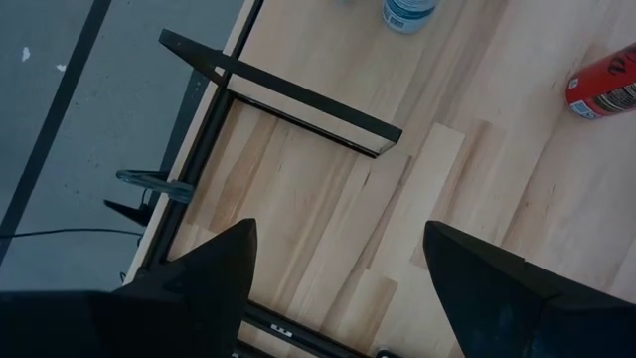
depth reading for the point at (229, 46): 42 cm.
camera range to the point at (458, 194): 40 cm.
depth reading for the point at (141, 34): 132 cm.
the point at (229, 46) ↔ the point at (249, 197) distance: 20 cm.
camera-to-point at (46, 75) distance: 135 cm.
the point at (364, 335) depth value: 41 cm.
lens-to-point at (205, 306) distance: 6 cm.
distance camera to the point at (249, 197): 42 cm.
